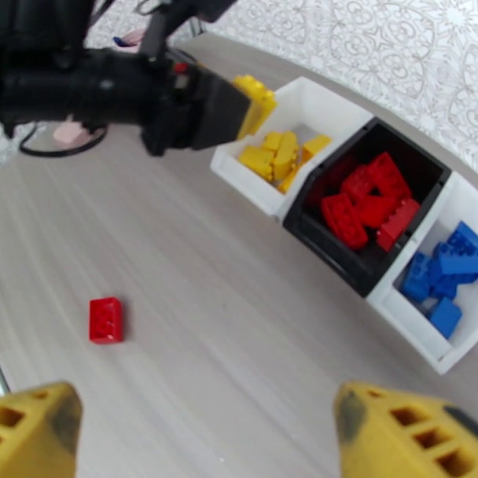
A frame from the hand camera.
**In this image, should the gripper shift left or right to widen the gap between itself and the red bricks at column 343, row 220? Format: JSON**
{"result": "left"}

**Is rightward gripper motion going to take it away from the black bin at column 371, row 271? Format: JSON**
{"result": false}

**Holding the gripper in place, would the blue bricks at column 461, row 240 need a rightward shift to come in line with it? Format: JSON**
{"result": false}

